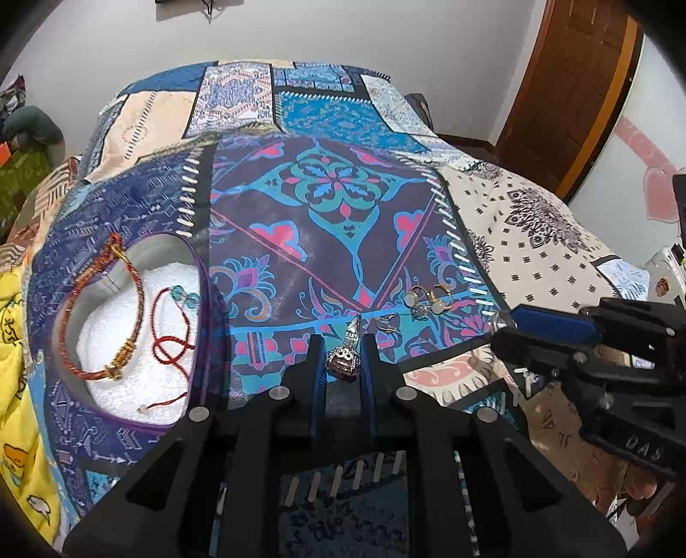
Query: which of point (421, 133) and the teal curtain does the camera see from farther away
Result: can't see any teal curtain
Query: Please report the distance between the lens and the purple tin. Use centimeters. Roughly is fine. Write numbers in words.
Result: ten centimetres
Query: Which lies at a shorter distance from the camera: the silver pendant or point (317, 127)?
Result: the silver pendant
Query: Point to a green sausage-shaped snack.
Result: not in frame
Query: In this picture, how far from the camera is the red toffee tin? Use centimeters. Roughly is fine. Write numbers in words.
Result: can't see any red toffee tin
